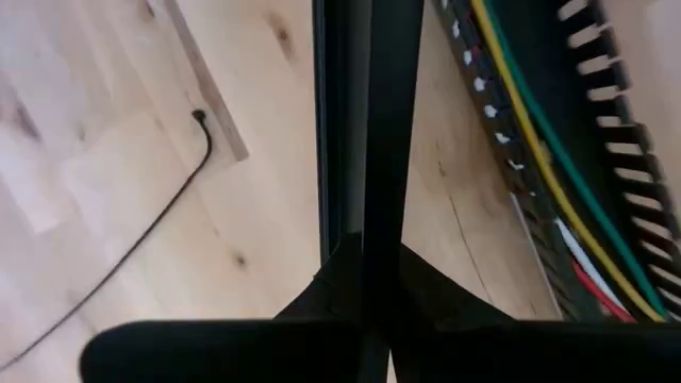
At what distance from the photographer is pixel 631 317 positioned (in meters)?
0.184

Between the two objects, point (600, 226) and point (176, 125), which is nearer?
point (600, 226)

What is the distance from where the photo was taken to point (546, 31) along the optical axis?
0.168m

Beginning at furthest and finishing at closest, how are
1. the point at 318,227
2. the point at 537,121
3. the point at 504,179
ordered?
the point at 318,227 → the point at 504,179 → the point at 537,121

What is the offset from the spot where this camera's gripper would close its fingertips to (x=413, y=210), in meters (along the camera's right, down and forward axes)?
(0.032, -0.010, 0.098)

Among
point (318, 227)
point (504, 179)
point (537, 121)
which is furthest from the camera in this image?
point (318, 227)

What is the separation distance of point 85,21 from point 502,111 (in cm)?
25.5

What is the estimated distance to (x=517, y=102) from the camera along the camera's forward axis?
0.172 meters

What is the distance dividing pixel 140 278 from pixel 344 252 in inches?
8.42

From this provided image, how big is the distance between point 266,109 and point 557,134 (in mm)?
162

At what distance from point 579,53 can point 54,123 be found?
0.315 meters

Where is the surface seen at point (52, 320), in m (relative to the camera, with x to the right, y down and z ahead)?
(-0.223, 0.097, 0.261)

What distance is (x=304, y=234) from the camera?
0.220 meters

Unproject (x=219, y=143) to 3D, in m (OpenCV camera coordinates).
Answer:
(-0.078, -0.033, 0.217)

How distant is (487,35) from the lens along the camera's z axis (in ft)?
0.550

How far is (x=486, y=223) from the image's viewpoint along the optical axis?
0.203 metres

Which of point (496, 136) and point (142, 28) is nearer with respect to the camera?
point (496, 136)

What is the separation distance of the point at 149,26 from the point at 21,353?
0.898 feet

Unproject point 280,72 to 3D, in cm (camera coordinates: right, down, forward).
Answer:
(-3.7, -7.2, 20.4)

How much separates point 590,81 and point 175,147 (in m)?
0.236

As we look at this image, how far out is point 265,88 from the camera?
0.207m

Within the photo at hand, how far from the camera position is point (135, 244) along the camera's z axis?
239 millimetres

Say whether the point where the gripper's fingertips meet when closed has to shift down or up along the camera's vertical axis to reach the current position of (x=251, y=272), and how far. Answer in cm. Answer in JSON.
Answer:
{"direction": "down", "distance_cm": 3.3}

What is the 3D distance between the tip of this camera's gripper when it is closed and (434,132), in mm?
112

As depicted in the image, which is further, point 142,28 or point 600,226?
point 142,28

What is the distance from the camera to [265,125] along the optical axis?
0.211 metres

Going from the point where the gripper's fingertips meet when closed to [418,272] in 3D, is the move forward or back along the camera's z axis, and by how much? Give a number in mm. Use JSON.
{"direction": "back", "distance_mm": 31}
